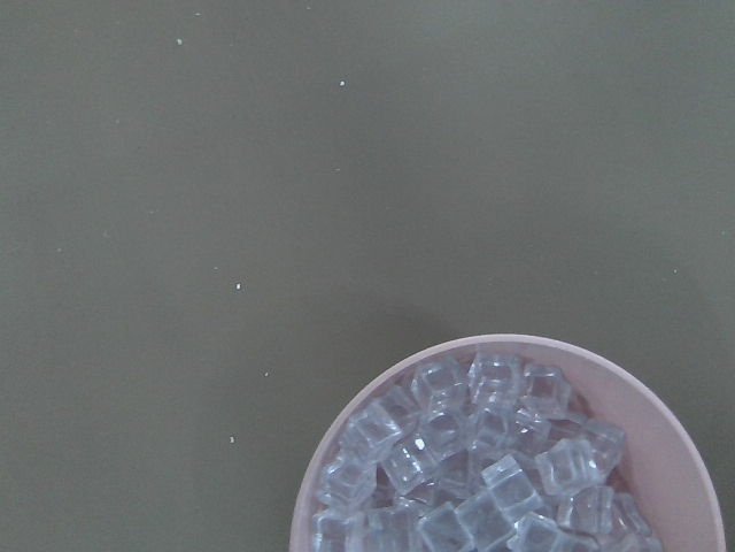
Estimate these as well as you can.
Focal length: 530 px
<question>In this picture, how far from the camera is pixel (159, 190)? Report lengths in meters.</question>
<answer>About 0.361m.</answer>
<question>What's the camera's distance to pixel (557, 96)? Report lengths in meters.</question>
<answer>Looks like 0.365m.</answer>
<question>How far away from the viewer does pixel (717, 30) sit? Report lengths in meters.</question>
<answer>That's 0.368m.</answer>
